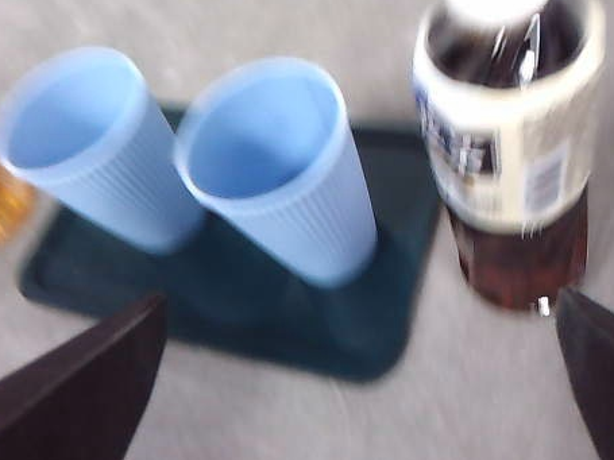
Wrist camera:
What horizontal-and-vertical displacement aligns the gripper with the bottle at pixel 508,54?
The move is 4.2 cm to the right and 3.7 cm up.
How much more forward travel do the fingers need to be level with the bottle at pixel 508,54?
The bottle at pixel 508,54 is 7.5 cm ahead.
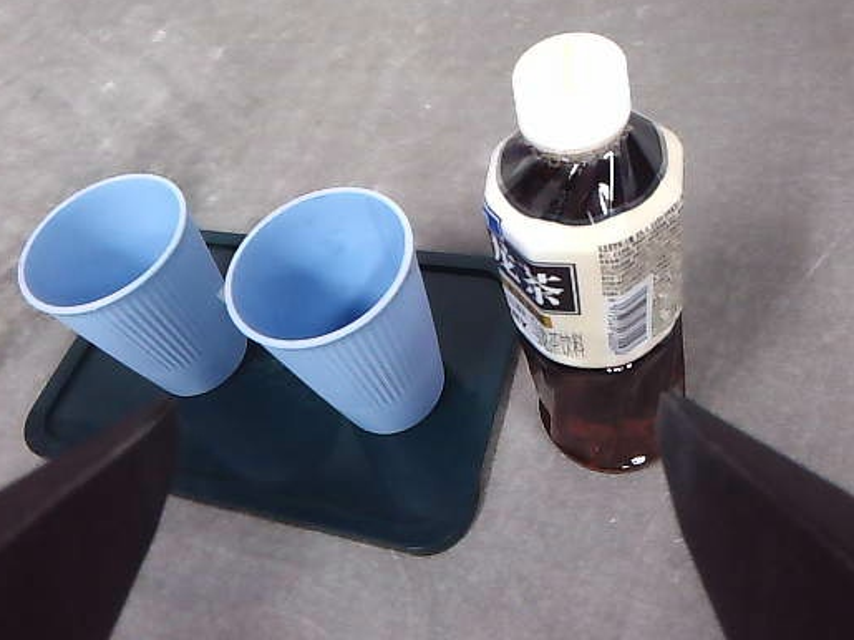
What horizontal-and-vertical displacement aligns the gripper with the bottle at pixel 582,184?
The move is 4.6 cm to the right and 1.0 cm up.
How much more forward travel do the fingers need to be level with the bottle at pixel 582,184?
The bottle at pixel 582,184 is 9.7 cm ahead.
